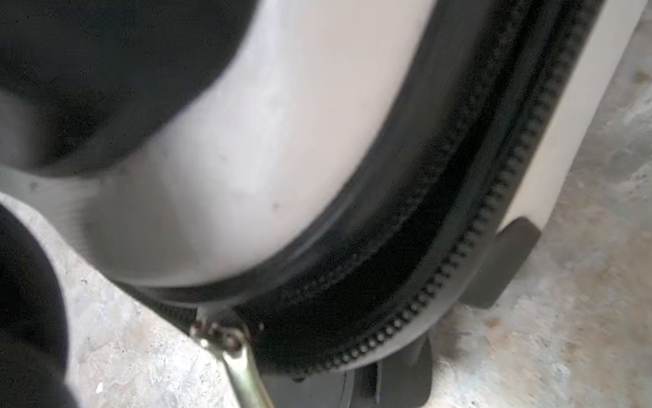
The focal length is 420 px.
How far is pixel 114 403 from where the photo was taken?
29.0 centimetres

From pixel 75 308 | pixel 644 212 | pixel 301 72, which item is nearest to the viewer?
pixel 301 72

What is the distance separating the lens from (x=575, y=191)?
0.147 metres

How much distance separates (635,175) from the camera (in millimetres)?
138

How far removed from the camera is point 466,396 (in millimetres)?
154

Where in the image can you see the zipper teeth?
(502, 190)

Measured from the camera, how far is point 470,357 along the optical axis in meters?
0.157

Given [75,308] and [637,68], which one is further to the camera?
[75,308]

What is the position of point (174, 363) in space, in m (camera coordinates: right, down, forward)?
(-0.095, 0.094, 0.260)

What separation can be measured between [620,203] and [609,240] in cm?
1.2

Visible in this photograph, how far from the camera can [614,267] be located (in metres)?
0.136

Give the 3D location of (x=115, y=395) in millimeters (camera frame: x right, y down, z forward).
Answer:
(-149, 127, 292)

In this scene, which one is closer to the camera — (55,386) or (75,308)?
(55,386)

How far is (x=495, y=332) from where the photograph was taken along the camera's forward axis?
0.503 ft

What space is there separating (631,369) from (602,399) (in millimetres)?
13

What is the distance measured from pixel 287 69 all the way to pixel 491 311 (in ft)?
0.430

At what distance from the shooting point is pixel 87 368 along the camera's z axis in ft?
1.048
